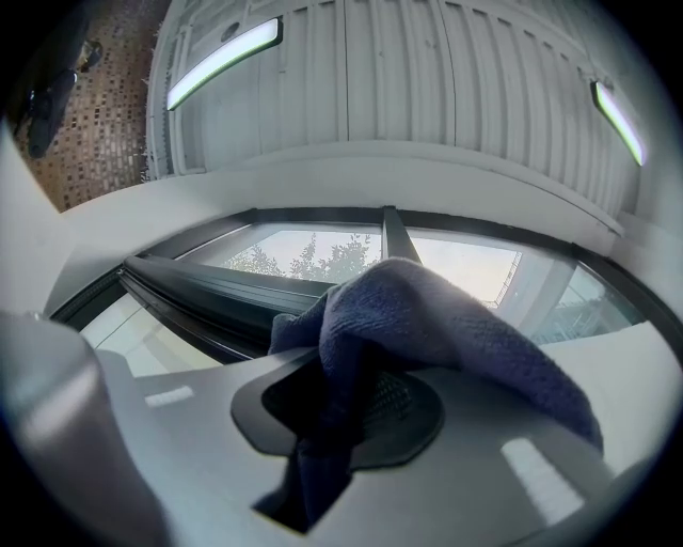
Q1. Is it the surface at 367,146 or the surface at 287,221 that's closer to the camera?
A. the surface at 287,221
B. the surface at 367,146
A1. B

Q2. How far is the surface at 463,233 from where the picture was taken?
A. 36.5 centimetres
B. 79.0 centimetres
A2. B

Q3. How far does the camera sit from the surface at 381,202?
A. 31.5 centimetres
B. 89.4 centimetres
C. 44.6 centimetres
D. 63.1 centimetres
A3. B

